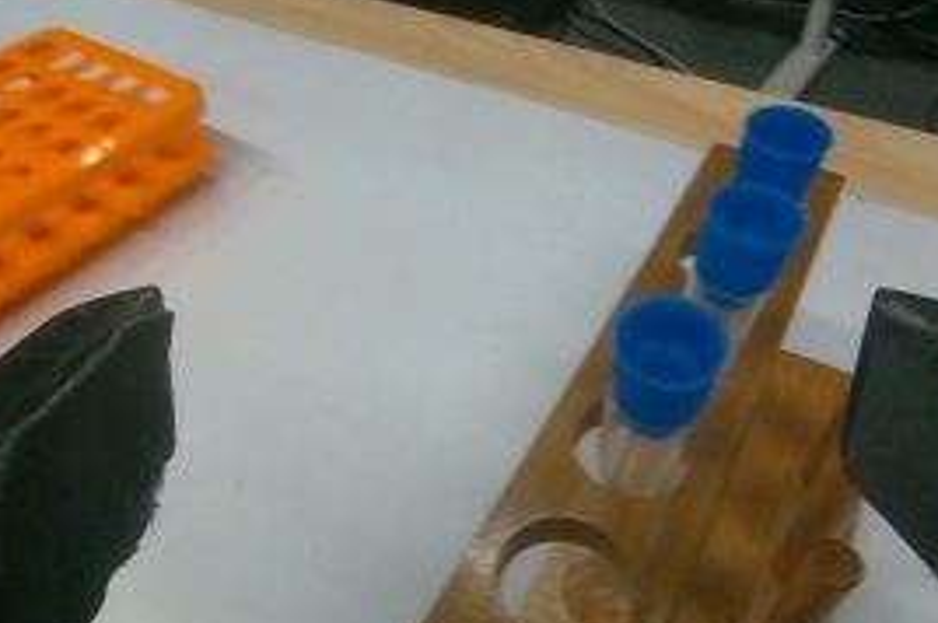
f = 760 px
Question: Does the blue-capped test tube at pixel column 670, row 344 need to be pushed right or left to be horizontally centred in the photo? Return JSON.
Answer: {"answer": "left"}

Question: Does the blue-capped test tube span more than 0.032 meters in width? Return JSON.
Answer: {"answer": false}

